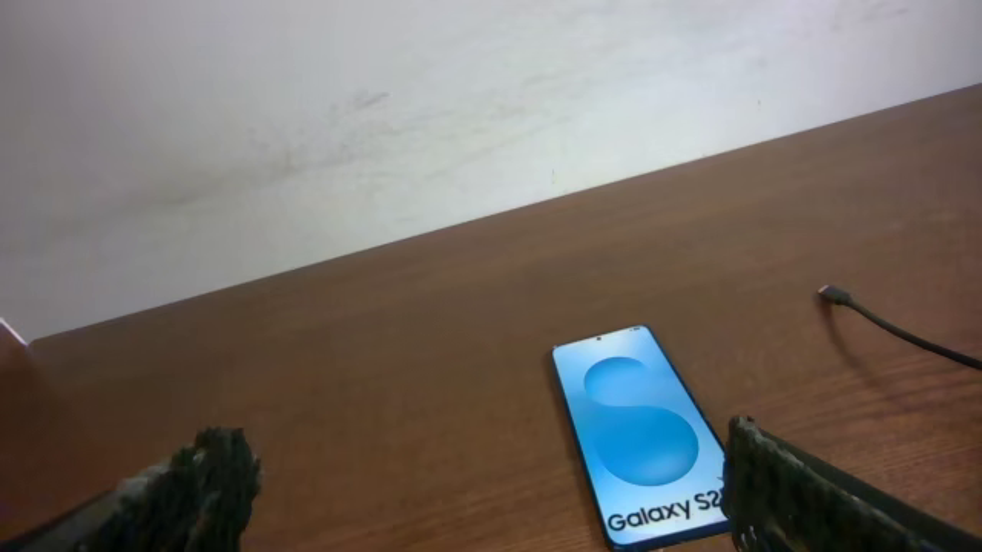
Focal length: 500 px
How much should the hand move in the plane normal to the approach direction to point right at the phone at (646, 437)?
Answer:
right 8.9 centimetres; down 13.7 centimetres
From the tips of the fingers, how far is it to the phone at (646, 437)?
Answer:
21.9 centimetres
